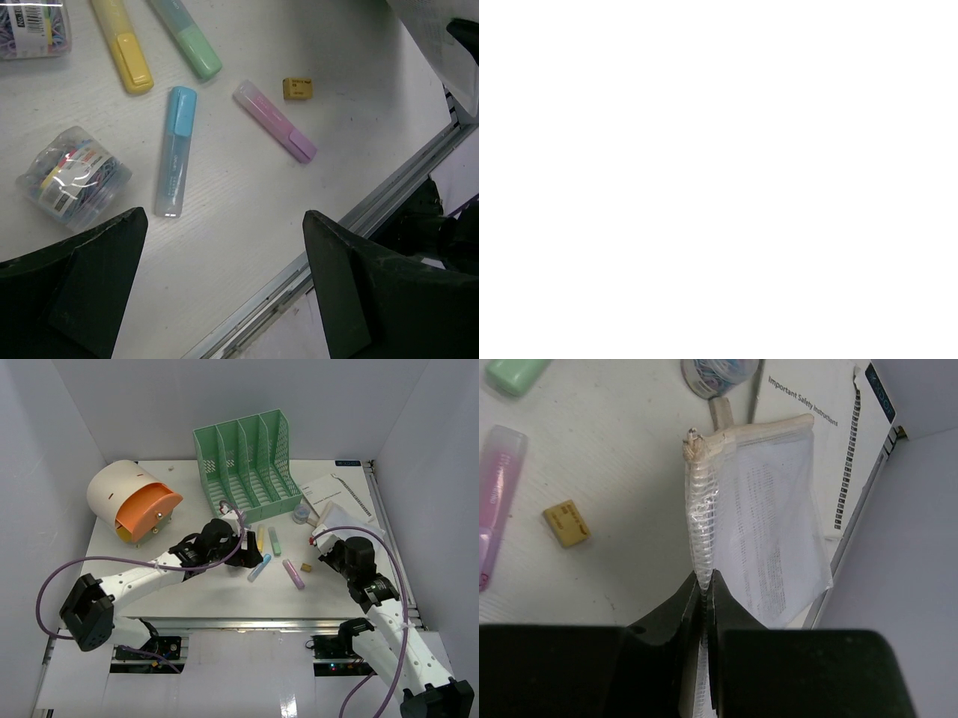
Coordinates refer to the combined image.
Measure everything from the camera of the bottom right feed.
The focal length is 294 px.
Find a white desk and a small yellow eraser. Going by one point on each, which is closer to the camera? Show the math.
White desk: pixel (614, 441), depth ≈ 25.7 cm
Small yellow eraser: pixel (566, 523), depth ≈ 22.5 cm
Comparison: 22.5 < 25.7
Closer: small yellow eraser
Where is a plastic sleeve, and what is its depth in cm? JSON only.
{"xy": [771, 531], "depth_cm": 30.9}
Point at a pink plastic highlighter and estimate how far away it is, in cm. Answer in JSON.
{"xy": [495, 490], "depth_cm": 21.0}
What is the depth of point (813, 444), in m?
0.365
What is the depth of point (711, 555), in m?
0.122
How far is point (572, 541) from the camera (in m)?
0.227
